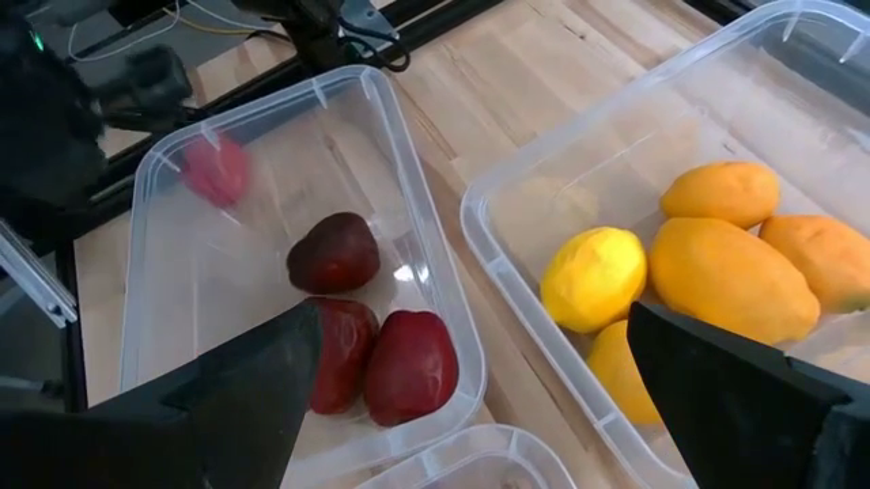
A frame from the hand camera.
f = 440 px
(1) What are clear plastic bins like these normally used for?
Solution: Storing or sorting things
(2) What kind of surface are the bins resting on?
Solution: A light wooden tabletop
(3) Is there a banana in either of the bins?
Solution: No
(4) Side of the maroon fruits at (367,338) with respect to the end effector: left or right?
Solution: Hmm, left.
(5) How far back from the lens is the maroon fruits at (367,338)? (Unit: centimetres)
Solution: I'd estimate 32.0 centimetres.
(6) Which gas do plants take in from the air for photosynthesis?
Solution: Carbon dioxide
